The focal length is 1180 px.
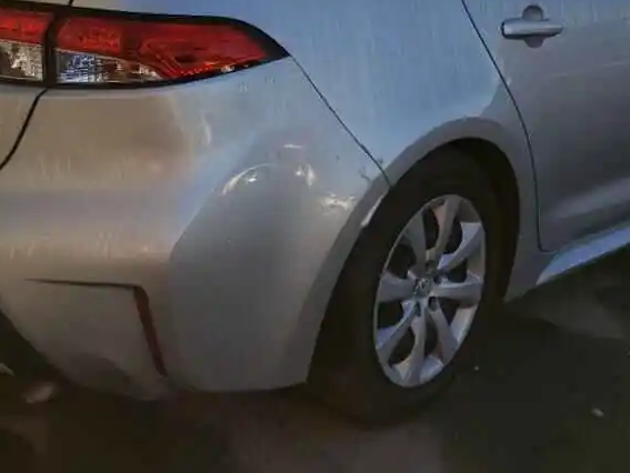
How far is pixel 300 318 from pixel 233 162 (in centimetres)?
46

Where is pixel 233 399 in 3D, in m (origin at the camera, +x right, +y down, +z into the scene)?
(-0.23, 0.46, 3.39)

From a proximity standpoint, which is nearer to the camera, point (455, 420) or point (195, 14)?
point (195, 14)

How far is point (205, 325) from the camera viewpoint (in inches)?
101

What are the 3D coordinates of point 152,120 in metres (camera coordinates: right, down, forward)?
(-0.33, -0.24, 2.38)

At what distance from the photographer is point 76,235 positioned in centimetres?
242

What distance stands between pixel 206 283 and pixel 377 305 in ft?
2.07

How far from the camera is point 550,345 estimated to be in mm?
3825

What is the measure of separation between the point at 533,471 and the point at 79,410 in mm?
1224

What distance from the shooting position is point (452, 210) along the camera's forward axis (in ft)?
10.3

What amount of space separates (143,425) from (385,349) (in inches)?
27.1

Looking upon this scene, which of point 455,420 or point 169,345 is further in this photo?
point 455,420

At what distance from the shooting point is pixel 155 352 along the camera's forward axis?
2545 millimetres

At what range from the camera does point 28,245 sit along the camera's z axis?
2.43 m

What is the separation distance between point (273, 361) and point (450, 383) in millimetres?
797

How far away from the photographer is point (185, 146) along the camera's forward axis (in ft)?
7.87

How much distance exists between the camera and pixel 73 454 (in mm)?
3062

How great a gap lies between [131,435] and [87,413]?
16 cm

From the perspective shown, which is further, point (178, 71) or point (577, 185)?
point (577, 185)

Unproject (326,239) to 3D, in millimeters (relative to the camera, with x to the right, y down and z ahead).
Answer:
(25, 5, 2692)

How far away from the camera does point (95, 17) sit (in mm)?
2350
